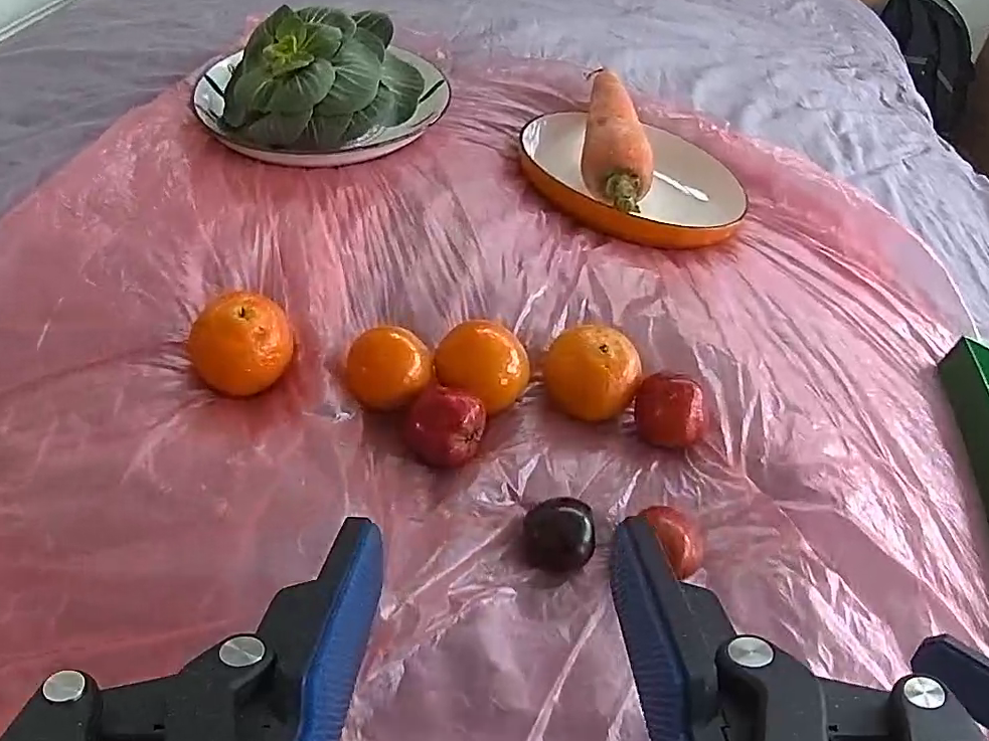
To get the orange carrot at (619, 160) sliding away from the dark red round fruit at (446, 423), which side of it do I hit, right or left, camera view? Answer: Left.
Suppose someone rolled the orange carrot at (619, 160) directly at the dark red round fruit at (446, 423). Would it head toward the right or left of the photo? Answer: Left.
